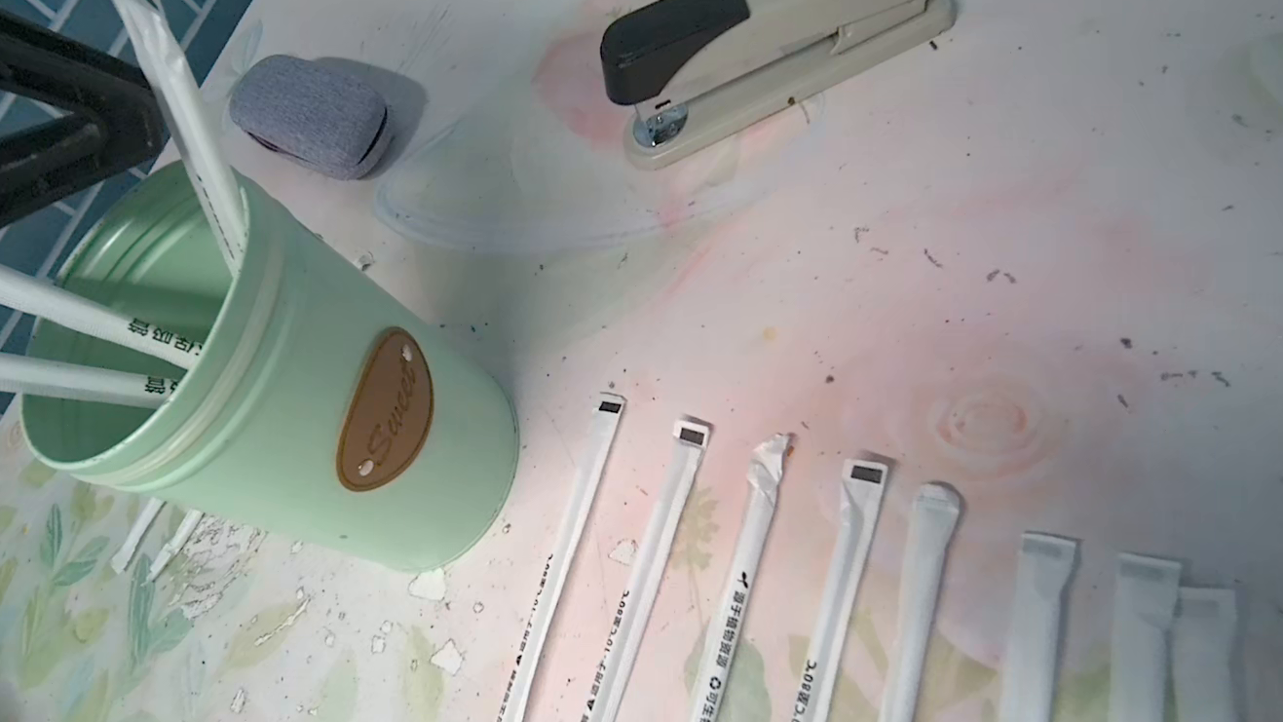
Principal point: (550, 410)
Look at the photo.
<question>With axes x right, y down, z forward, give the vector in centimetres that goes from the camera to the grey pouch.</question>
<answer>(-17.8, -20.3, 44.1)</answer>
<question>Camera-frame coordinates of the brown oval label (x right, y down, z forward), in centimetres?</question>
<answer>(-6.5, -0.5, 23.7)</answer>
